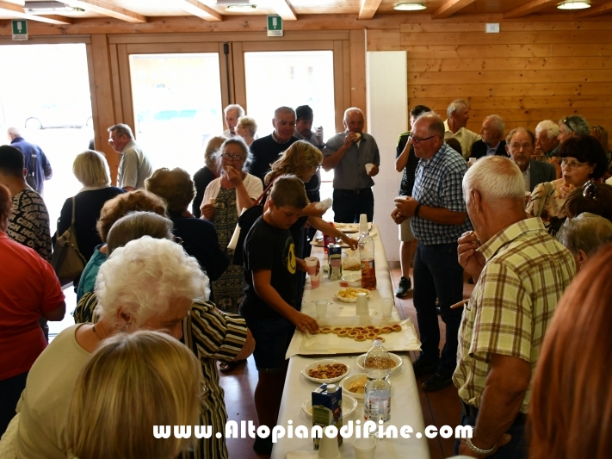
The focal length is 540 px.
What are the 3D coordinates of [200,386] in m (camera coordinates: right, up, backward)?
(-0.21, -0.31, -1.09)

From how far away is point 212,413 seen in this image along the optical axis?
1.66 m

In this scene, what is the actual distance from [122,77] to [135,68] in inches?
7.3

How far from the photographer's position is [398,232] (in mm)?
6207

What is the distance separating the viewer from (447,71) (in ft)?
20.0

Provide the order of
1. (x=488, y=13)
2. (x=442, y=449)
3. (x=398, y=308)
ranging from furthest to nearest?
(x=488, y=13)
(x=398, y=308)
(x=442, y=449)

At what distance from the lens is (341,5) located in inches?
219

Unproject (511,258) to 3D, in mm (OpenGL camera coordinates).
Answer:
(591, -84, -1556)

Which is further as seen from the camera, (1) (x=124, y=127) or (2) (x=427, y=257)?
(1) (x=124, y=127)

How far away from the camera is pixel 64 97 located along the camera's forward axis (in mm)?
6610

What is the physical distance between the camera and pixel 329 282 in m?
3.25

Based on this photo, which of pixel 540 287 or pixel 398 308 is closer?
pixel 540 287

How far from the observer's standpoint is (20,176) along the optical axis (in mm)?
3143

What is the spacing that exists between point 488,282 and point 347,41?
519cm

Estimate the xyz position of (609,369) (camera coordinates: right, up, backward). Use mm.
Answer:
(321, -147, -570)

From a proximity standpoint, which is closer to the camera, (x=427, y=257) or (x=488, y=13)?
(x=427, y=257)

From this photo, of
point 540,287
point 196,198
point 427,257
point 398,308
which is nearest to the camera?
point 540,287

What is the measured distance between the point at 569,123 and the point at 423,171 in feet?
6.03

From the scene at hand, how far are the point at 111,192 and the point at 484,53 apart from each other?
4529 millimetres

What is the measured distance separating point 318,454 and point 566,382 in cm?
114

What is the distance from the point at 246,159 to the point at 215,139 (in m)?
0.51

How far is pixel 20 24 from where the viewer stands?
619 centimetres

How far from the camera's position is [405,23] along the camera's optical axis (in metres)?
6.00
